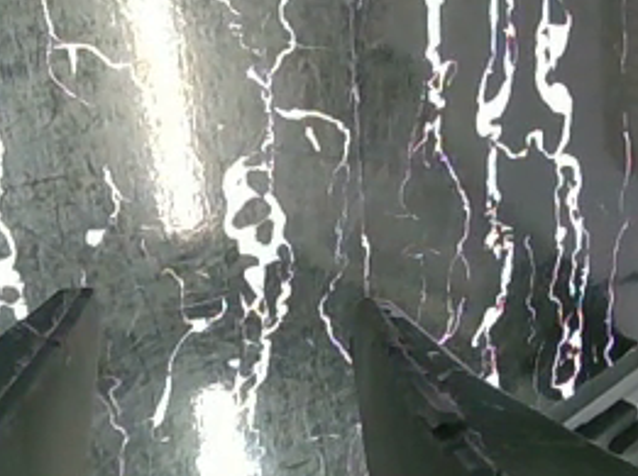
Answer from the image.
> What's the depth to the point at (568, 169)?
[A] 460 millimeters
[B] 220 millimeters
[A]
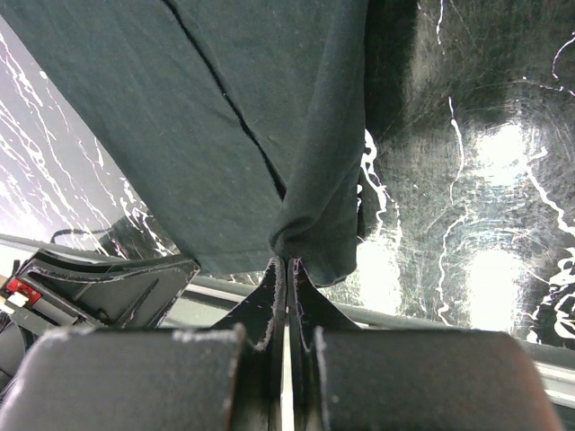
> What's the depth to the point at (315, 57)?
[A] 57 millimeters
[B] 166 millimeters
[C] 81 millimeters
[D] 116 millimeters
[B]
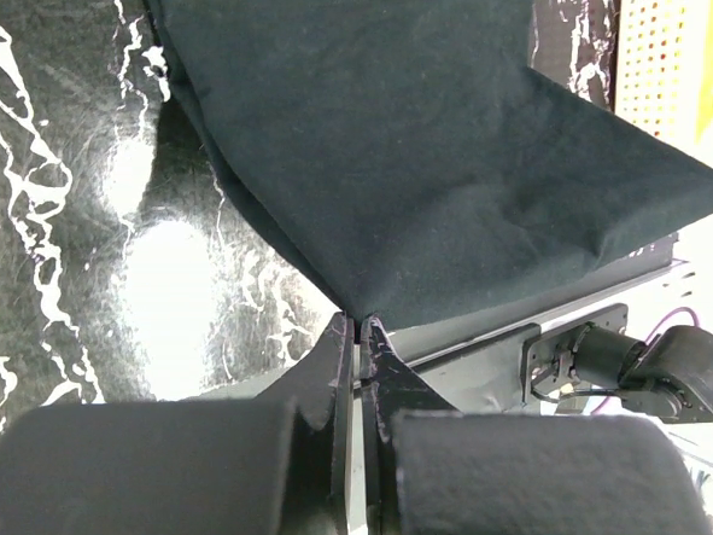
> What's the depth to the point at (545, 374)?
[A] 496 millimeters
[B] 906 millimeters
[A]
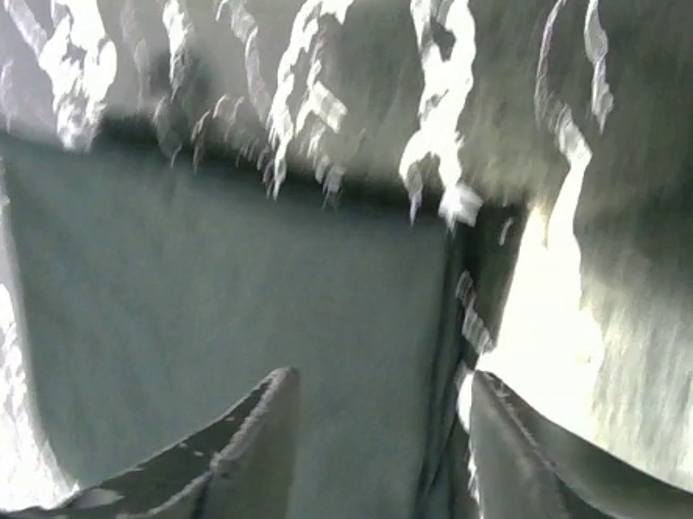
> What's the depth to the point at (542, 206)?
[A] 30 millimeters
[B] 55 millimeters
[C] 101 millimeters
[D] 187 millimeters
[D]
